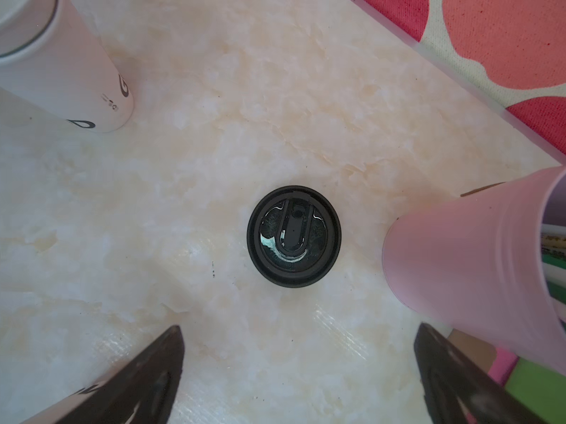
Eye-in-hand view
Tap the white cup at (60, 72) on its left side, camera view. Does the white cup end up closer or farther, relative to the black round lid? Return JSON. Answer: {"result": "closer"}
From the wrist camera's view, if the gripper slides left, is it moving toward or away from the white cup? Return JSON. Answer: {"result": "toward"}
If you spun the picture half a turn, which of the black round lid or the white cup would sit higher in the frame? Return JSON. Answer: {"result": "the black round lid"}
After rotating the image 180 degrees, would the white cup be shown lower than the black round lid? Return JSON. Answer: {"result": "yes"}
